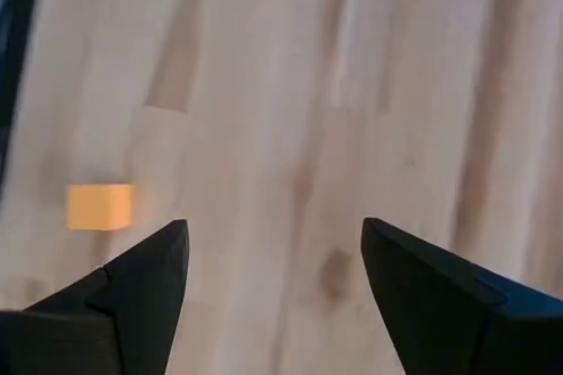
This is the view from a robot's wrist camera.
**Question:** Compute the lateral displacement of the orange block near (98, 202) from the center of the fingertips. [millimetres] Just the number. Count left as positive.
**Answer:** +103

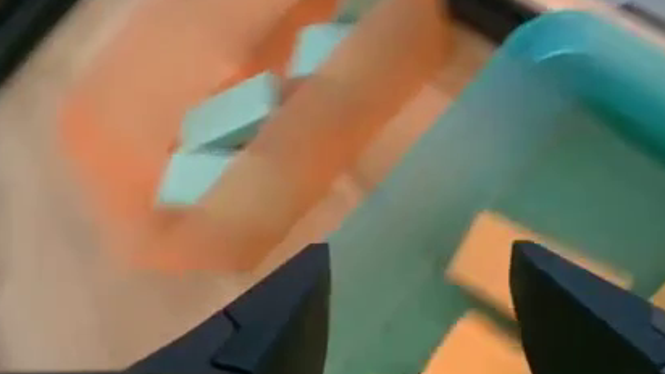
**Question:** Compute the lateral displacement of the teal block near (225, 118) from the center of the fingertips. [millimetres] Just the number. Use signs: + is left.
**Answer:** +95

